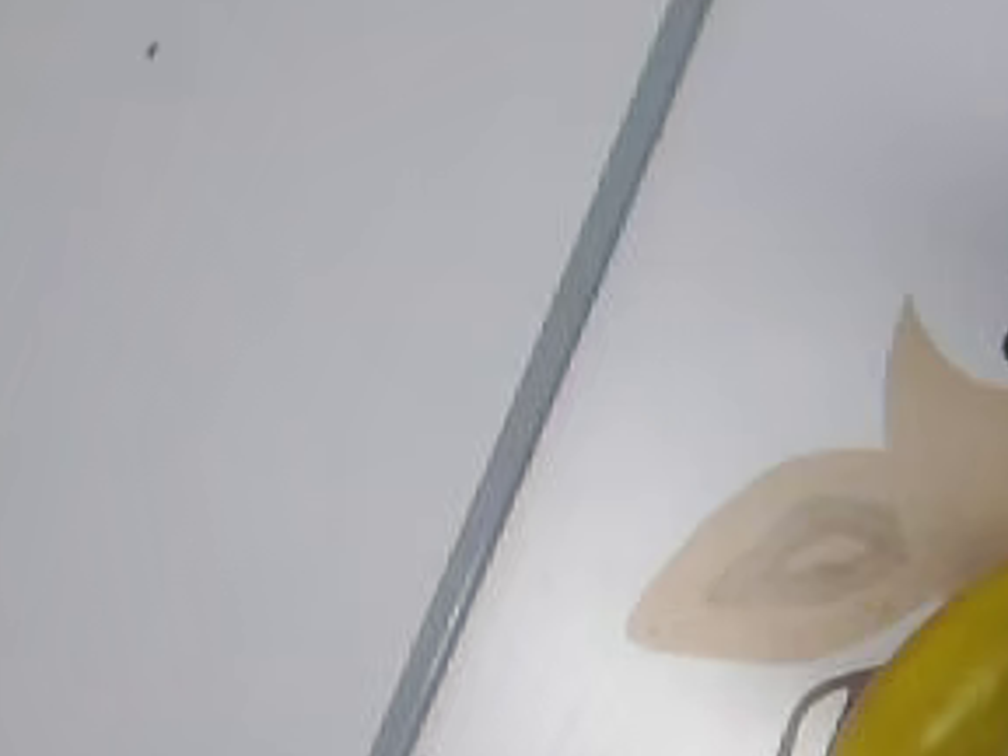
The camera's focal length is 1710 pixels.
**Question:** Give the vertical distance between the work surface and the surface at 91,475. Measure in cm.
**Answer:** 0.0 cm

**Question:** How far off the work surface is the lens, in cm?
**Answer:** 32.4 cm

